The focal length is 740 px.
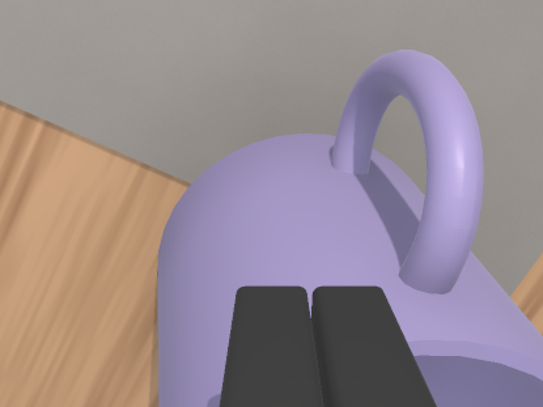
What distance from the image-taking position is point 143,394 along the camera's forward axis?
24.9 centimetres

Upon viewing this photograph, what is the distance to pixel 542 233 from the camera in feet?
0.798

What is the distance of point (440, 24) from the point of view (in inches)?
8.26

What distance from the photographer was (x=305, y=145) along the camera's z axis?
0.207 m

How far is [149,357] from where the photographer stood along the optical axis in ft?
0.798

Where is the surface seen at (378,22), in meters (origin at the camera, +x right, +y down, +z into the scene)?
(0.030, -0.050, 0.207)

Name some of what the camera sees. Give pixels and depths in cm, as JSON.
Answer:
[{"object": "mug", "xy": [365, 240], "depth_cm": 15.5}]

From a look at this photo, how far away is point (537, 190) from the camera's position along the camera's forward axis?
0.236 meters

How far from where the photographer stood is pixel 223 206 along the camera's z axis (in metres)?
0.190

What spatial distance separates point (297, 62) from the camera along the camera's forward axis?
208 mm
